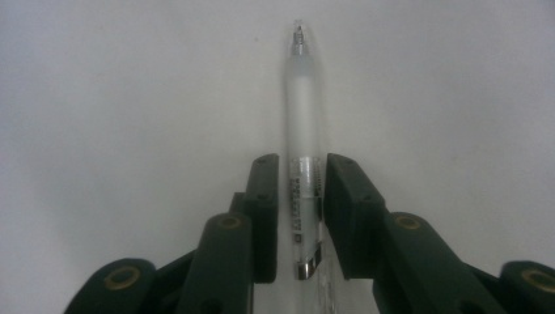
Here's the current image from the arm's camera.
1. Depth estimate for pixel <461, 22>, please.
11.5 cm.
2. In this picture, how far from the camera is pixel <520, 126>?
11.1 cm.
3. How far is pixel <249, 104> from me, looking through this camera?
11.5 cm.
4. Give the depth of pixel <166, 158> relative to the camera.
11.5 cm.
